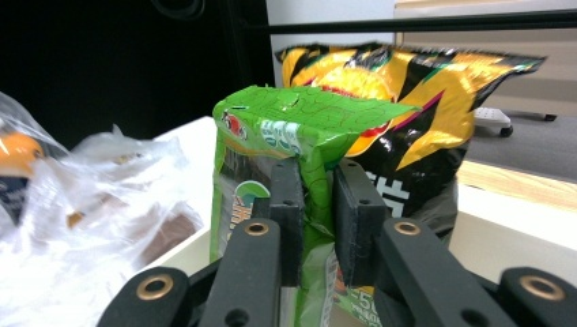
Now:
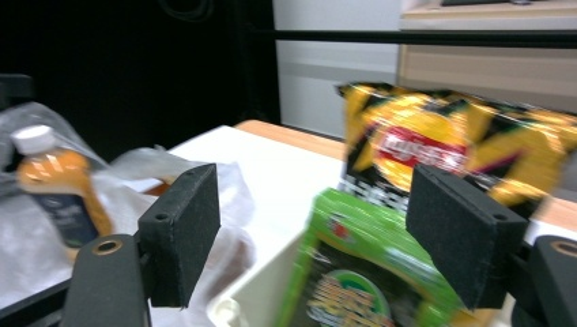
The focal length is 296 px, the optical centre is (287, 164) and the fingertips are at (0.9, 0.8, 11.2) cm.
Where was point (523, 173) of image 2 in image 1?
[441, 122]
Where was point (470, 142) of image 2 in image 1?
[392, 94]
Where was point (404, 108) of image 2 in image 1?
[332, 66]
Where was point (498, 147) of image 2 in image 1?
[418, 97]
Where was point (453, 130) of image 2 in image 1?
[376, 83]
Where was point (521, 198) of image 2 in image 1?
[439, 148]
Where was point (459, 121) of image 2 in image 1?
[381, 73]
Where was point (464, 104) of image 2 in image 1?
[388, 55]
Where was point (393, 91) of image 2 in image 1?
[327, 52]
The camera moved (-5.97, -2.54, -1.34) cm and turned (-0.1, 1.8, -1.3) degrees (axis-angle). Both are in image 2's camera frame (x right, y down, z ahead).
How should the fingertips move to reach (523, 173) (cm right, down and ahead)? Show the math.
Same point in image 1: (441, 122)
Lens distortion: small
Corrected for the turn = (441, 122) rotated by (0.1, -1.8, 1.3) degrees = (430, 125)
Disparity in x = 430 - 523 = -93 px
Pixels from centre = 430 - 287 = 143 px
Depth = (focal length * move right - pixels from centre * move ahead) / disparity = (296 * (-5.97) - 143 * (-1.34)) / (-93) = (-1767.12 - (-191.62)) / (-93) = -1575.5 / (-93) = 16.9 cm
Right of the camera ~ 13.6 cm
Down from the camera ~ 0.6 cm
Offset = (right, down, depth) - fingertips = (13.6, 0.6, 16.9) - (0.9, 0.8, 11.2) = (12.7, -0.2, 5.7) cm
Between the fingers? no
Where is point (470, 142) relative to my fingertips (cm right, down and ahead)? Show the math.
Same point in image 1: (392, 94)
Lens distortion: small
Corrected for the turn = (392, 94) rotated by (0.1, -1.8, 1.3) degrees = (383, 96)
Disparity in x = 383 - 470 = -87 px
Pixels from centre = 383 - 287 = 96 px
Depth = (focal length * move right - pixels from centre * move ahead) / disparity = (296 * (-5.97) - 96 * (-1.34)) / (-87) = (-1767.12 - (-128.64)) / (-87) = -1638.48 / (-87) = 18.8 cm
Right of the camera = (x - centre x) * depth / focal length = (470 - 287) * 18.8 / 296 = 11.6 cm
Down from the camera = (y - centre y) * depth / focal length = (142 - 164) * 18.8 / 296 = -1.4 cm
Offset = (right, down, depth) - fingertips = (11.6, -1.4, 18.8) - (0.9, 0.8, 11.2) = (10.7, -2.2, 7.6) cm
Between the fingers? no
